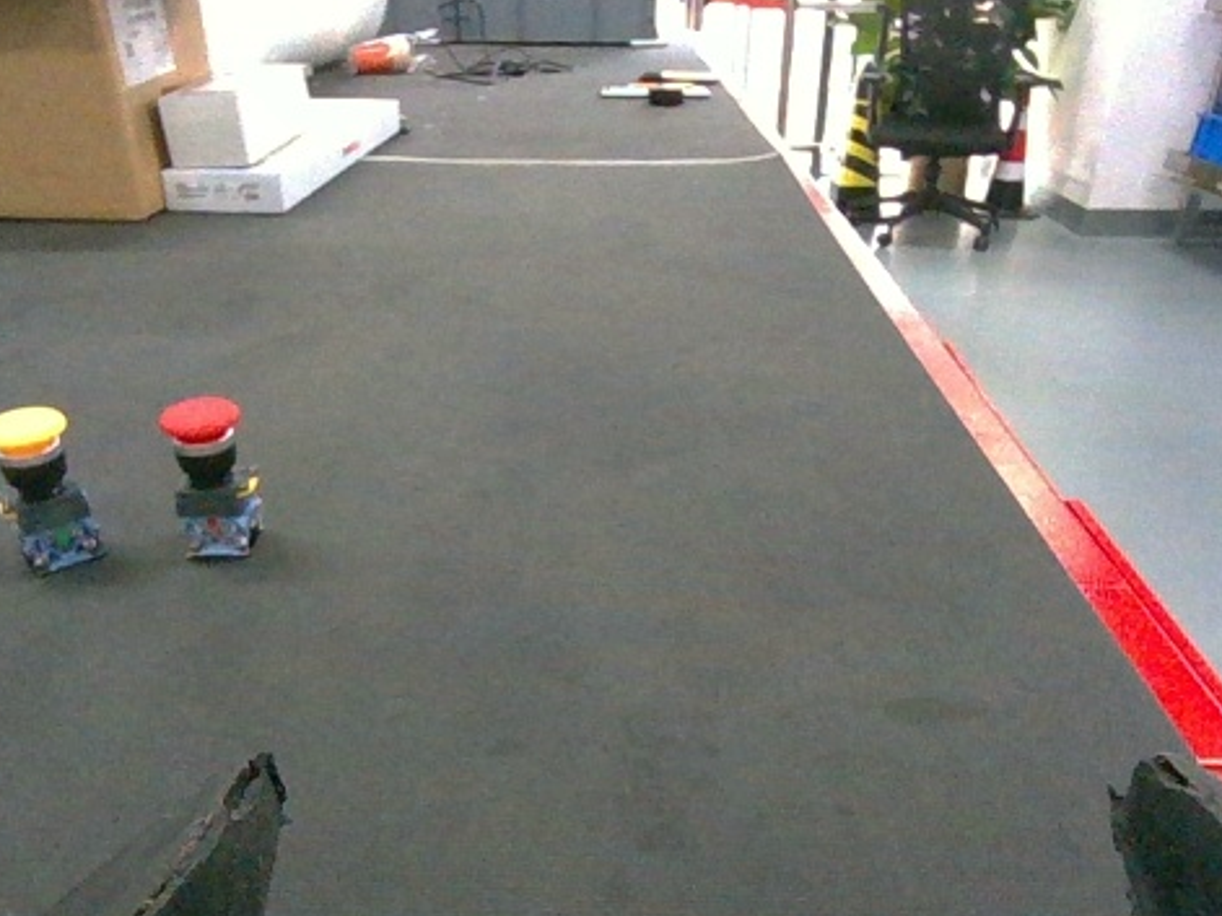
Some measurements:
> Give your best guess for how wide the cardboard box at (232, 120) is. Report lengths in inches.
3.8 in.
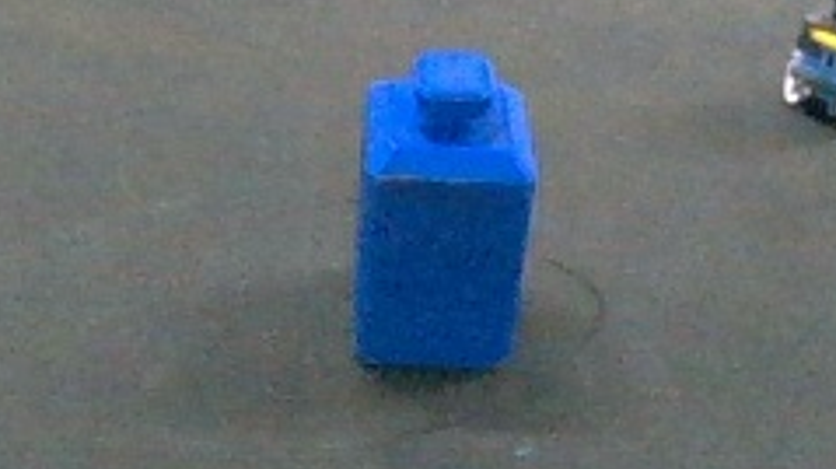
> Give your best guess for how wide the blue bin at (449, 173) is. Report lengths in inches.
1.8 in.
